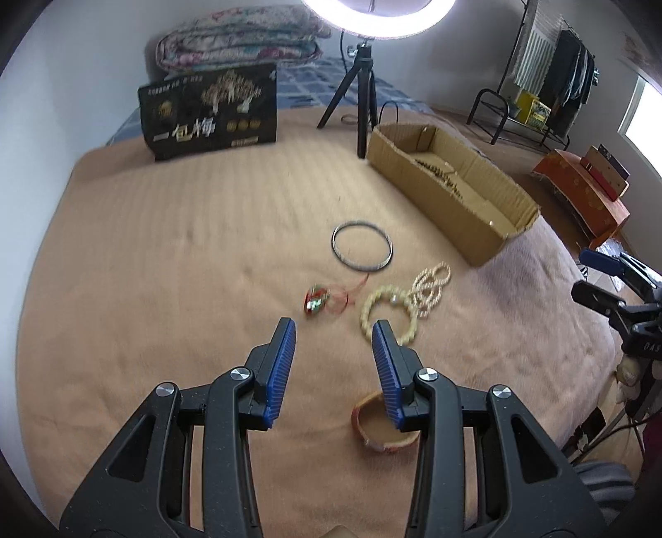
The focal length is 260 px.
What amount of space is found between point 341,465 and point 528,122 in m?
2.485

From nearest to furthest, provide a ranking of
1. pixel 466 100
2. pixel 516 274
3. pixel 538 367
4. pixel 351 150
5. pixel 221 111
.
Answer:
pixel 538 367, pixel 516 274, pixel 221 111, pixel 351 150, pixel 466 100

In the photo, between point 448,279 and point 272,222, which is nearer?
point 448,279

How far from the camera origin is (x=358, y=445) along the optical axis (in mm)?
165

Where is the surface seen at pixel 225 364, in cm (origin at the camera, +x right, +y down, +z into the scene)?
(-9.0, 8.8, 19.0)

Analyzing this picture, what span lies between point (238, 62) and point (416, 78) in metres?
1.359

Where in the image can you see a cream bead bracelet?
(387,317)

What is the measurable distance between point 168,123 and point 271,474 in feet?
1.561

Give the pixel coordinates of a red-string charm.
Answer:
(319, 300)

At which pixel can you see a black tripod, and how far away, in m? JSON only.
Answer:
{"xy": [360, 83], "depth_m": 0.345}

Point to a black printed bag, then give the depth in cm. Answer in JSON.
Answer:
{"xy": [209, 110], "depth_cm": 32.2}

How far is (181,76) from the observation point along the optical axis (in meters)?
0.261

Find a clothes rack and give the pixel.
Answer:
(538, 83)

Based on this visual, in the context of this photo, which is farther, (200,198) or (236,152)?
(236,152)

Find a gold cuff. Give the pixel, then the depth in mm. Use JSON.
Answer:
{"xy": [383, 426], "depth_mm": 175}

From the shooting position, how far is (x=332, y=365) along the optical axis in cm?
20.4

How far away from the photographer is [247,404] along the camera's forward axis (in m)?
0.067

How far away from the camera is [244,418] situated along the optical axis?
0.208 ft

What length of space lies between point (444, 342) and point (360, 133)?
347 millimetres

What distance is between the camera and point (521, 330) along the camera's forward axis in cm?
24.1

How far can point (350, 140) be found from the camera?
44.1cm

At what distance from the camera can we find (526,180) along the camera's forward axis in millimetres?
1233

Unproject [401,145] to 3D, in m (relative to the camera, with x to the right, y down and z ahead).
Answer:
(0.125, -0.208, 0.411)
